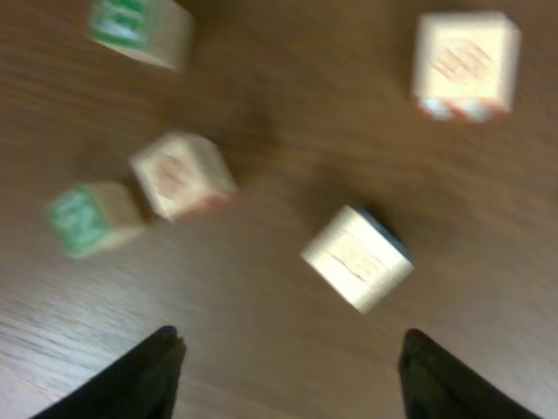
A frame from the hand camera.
Check whether the plain-looking pale block located at (355, 254) sits less than 6 inches away from the jaw tips. (yes/no) Answer: Yes
